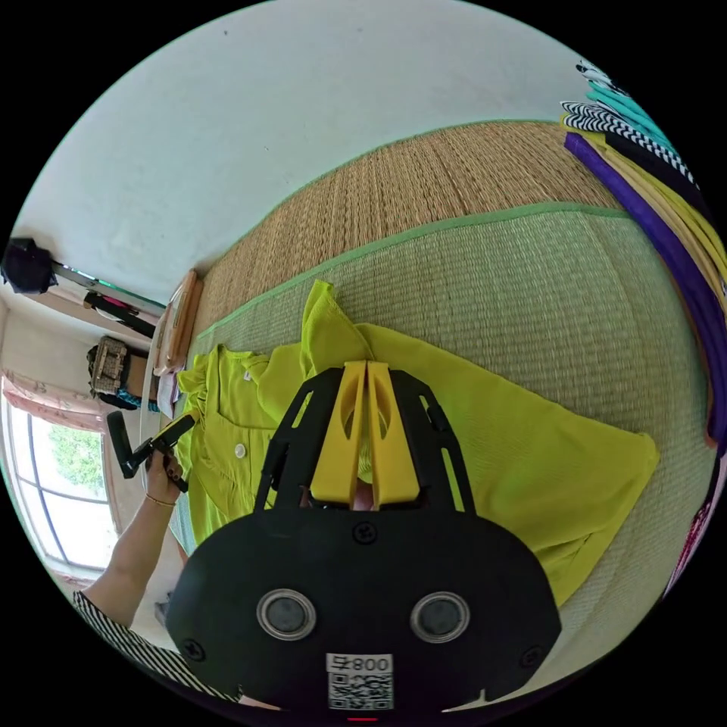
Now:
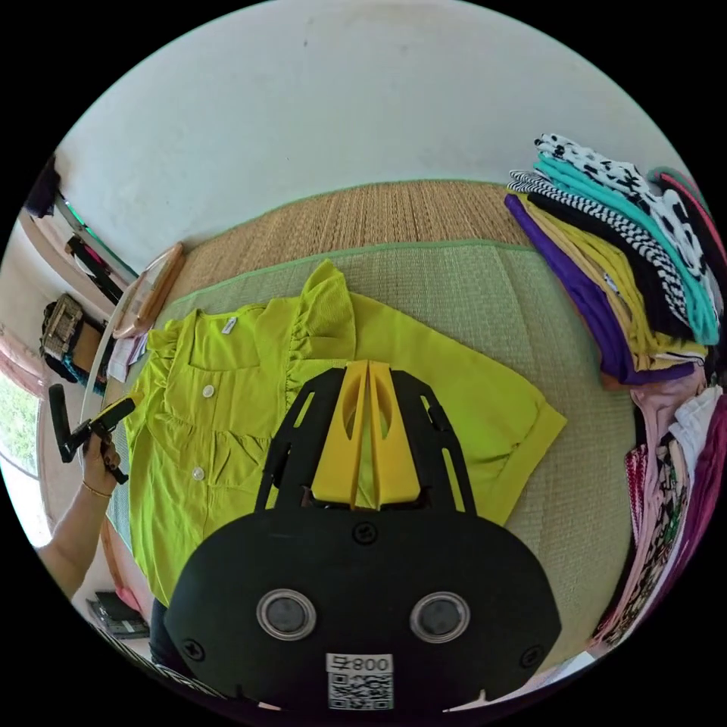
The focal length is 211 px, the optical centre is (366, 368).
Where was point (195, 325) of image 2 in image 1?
[218, 364]
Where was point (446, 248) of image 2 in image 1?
[512, 220]
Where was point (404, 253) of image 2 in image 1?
[451, 237]
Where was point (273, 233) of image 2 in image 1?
[277, 239]
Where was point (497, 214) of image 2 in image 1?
[560, 160]
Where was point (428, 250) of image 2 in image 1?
[486, 227]
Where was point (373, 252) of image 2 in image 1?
[403, 243]
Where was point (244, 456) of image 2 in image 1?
hidden
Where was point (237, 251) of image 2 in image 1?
[244, 269]
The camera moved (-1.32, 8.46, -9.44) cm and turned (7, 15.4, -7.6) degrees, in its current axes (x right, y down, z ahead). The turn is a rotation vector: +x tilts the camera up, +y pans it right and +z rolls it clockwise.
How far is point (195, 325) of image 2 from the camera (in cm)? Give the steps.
Same point in image 1: (218, 364)
Lens distortion: too large to triangulate
Depth ≈ 36.2 cm
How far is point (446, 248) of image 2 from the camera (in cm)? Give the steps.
Same point in image 1: (512, 220)
Lens distortion: too large to triangulate
Depth ≈ 29.4 cm
